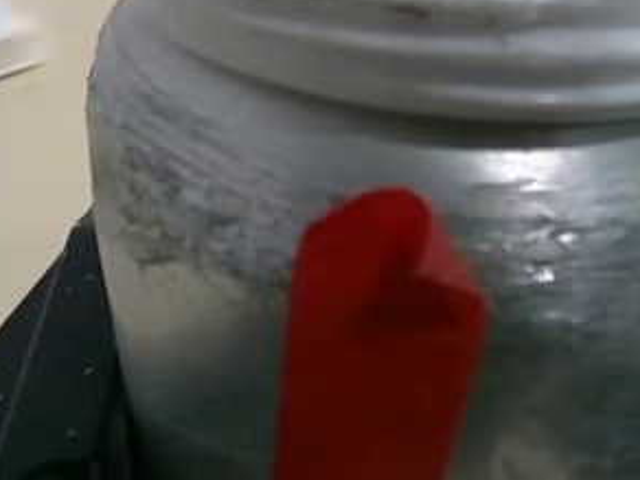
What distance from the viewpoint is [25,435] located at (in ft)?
0.198

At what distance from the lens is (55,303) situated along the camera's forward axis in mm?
70

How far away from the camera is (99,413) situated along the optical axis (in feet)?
0.202

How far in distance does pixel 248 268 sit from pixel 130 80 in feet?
0.050

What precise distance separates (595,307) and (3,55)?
38.9 cm

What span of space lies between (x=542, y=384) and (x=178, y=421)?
0.024 m

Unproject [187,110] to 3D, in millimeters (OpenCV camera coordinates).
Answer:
(-8, -8, 55)

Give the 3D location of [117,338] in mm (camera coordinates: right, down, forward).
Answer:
(-15, 7, 64)

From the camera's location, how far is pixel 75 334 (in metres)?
0.067

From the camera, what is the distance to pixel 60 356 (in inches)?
2.59

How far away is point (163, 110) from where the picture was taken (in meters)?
0.055

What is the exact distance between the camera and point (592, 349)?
0.055 m

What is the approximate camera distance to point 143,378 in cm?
6.0

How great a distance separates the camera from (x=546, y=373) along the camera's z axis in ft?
0.179

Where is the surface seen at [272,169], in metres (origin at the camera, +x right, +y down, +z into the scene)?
(-0.003, -0.004, 0.053)
